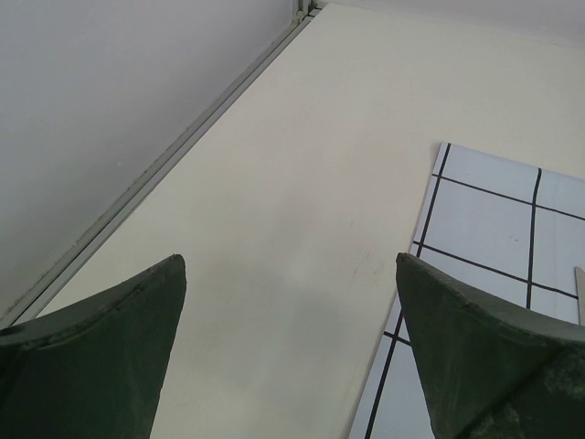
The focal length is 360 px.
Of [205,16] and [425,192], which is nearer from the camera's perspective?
[425,192]

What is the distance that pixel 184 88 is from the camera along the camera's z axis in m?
0.40

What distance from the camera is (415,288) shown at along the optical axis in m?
0.13

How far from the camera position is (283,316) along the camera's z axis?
0.841 ft

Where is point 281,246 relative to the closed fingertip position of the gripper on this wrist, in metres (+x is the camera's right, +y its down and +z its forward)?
(-0.009, 0.003, 0.143)

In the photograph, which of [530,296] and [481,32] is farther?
[481,32]

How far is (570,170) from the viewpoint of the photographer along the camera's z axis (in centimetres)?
34.0

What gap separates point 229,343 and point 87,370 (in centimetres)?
17.4

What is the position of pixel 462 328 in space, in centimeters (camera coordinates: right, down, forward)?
(4.4, 2.8, 9.3)

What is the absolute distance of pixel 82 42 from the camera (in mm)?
278

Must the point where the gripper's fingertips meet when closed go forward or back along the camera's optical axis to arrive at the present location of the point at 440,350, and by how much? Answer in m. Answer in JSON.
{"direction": "back", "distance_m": 0.043}

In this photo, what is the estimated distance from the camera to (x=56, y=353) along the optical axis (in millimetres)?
69

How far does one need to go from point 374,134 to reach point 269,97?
132 millimetres

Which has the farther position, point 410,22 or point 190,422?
point 410,22

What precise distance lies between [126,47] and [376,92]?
10.49 inches

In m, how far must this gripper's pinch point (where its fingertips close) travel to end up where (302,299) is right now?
0.12

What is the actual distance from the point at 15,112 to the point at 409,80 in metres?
0.40

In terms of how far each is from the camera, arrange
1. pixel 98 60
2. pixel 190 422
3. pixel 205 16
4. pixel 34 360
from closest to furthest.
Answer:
pixel 34 360 → pixel 190 422 → pixel 98 60 → pixel 205 16

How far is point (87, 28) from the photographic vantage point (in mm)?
277

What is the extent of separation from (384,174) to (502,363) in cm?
27.8

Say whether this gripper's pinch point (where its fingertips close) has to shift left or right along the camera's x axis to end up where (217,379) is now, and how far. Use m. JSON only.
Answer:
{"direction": "left", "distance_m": 0.049}

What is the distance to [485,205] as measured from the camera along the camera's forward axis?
31.6 centimetres

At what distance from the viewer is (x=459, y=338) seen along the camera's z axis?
3.70 inches

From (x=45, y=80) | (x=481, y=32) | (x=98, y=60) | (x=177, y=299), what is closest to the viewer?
(x=177, y=299)

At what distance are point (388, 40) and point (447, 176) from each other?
25.8 centimetres

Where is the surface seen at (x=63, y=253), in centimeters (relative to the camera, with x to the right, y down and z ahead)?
(-21.4, 3.1, 32.5)

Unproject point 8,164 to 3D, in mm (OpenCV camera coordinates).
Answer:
(-210, -41, 258)
